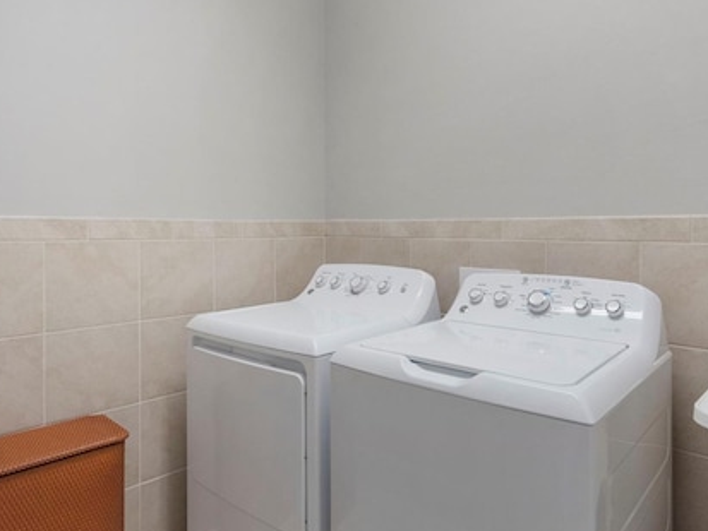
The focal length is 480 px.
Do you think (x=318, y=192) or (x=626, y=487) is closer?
(x=626, y=487)

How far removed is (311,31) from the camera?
2.20 metres

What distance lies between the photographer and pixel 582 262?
146 centimetres

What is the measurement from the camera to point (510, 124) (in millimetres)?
1604

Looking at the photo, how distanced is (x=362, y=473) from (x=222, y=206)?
1193mm

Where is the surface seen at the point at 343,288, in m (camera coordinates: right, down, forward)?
(-0.03, 0.08, 1.78)

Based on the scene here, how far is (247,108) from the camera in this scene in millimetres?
1974

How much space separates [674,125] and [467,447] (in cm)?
105

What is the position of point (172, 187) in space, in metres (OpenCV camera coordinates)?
(-0.64, -0.28, 1.76)

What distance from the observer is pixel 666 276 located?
130 cm

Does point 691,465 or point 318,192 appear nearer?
point 691,465

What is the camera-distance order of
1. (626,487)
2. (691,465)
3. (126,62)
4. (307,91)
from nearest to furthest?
(626,487) < (691,465) < (126,62) < (307,91)

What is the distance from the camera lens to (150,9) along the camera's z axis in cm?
167

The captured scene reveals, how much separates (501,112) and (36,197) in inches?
58.5

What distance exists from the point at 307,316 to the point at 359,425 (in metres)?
0.52

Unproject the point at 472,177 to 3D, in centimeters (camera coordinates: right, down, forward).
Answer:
(43, -32, 172)

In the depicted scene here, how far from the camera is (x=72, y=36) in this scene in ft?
4.96

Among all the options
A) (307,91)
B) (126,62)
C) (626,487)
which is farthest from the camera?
(307,91)

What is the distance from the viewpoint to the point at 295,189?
2.17 metres

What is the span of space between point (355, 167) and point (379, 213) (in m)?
0.25

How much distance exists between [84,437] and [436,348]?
102 cm

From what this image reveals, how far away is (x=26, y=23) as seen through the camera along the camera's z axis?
1.42 metres

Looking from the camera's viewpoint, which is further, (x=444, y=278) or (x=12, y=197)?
(x=444, y=278)
